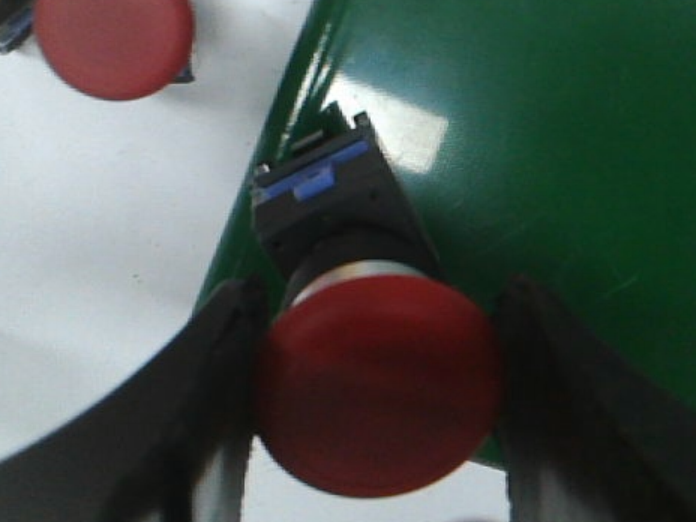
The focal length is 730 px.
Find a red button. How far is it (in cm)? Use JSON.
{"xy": [114, 12], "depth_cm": 18.4}
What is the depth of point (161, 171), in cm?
26.4
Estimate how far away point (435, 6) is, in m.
0.203
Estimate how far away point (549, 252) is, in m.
0.217
